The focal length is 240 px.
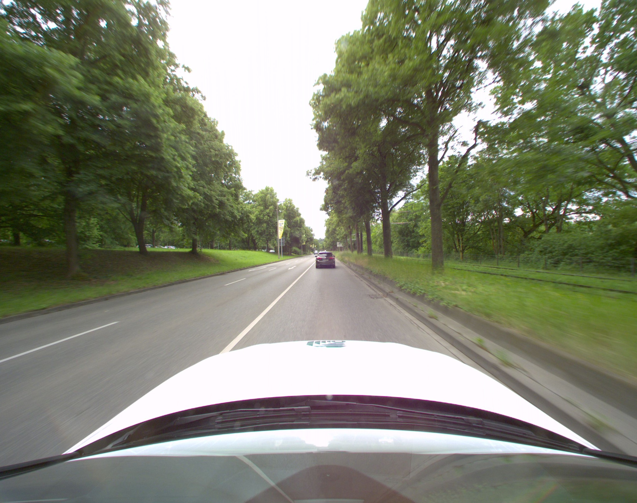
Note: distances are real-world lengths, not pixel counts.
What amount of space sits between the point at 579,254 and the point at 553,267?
191 cm

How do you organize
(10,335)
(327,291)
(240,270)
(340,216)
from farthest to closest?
1. (340,216)
2. (240,270)
3. (327,291)
4. (10,335)

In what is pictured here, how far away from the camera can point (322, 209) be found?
24642 millimetres

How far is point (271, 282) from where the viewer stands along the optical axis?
466 inches

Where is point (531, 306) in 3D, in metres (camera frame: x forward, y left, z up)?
(3.49, -3.05, -0.82)

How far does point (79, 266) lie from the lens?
36.2 feet

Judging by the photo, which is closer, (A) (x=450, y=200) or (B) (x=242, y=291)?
(B) (x=242, y=291)

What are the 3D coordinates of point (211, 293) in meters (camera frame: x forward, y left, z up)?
(9.08, 4.23, -1.62)

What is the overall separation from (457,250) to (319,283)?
105 feet

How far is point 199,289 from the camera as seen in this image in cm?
1042

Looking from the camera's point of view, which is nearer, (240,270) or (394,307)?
(394,307)

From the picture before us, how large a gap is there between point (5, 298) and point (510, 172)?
48.9 feet

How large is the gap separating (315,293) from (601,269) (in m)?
17.9

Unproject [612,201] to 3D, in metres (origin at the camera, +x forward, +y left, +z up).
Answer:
(14.55, -17.67, 2.91)

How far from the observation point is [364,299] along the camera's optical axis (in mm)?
7499

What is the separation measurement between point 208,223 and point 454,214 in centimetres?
2952

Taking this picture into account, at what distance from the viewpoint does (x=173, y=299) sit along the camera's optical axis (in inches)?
318

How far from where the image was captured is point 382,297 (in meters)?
7.64

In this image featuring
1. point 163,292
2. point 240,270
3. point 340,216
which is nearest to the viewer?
point 163,292

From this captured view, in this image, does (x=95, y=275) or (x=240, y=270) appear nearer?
(x=95, y=275)

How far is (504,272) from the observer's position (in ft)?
49.2

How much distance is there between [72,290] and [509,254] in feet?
107

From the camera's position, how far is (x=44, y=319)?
6.20 metres
